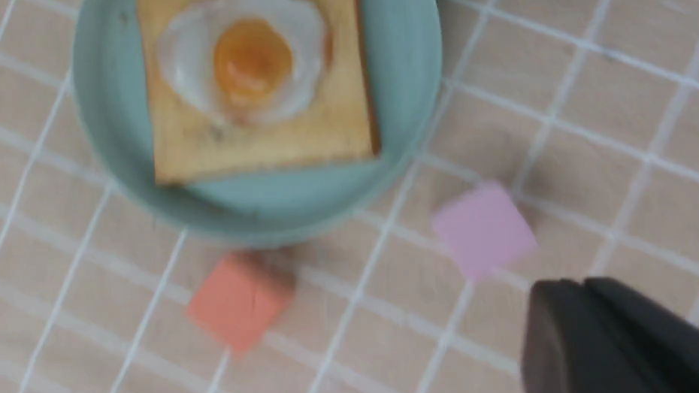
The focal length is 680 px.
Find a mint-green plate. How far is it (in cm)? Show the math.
Location: (270, 209)
Opposite edges: (73, 66), (440, 66)
Apparent size = 440 - 73 = 367 px
Actual size: about 18.9 cm
Depth = focal length * actual size / apparent size = 680 * 18.9 / 367 = 35.0 cm
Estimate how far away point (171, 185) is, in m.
0.36
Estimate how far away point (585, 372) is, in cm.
8.7
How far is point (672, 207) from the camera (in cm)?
31.7
